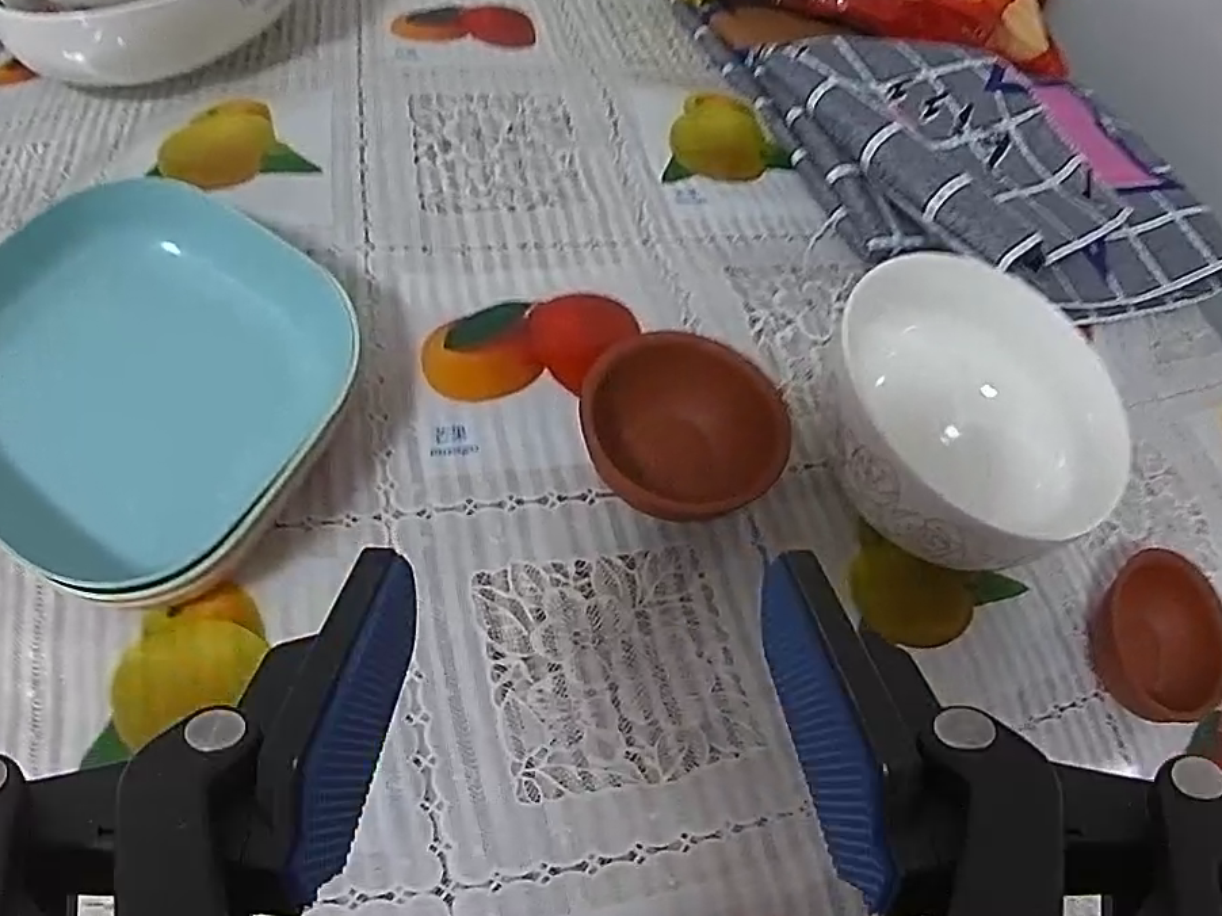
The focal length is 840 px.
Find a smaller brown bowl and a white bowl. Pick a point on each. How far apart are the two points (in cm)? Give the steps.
Smaller brown bowl: pixel (680, 422), depth: about 28.5 cm
White bowl: pixel (981, 422), depth: about 31.3 cm
Difference in the image plane: about 12.9 cm
Depth difference = 31.3 - 28.5 = 2.8 cm
Distance = sqrt(difference in the image plane^2 + depth difference^2) = sqrt(12.9^2 + 2.8^2) = 13.2 cm
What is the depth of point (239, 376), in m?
0.270
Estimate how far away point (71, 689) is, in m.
0.204
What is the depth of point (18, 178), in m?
0.324
